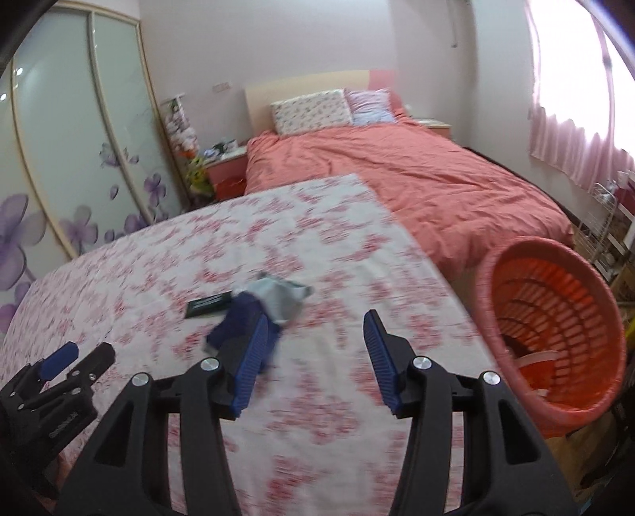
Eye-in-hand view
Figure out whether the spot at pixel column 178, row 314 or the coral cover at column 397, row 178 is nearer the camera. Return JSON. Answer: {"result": "spot at pixel column 178, row 314"}
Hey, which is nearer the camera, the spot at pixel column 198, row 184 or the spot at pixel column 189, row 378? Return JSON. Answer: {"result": "spot at pixel column 189, row 378"}
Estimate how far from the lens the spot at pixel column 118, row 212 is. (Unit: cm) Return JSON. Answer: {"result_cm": 119.4}
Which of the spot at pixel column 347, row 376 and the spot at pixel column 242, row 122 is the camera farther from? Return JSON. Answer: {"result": "spot at pixel column 242, row 122"}
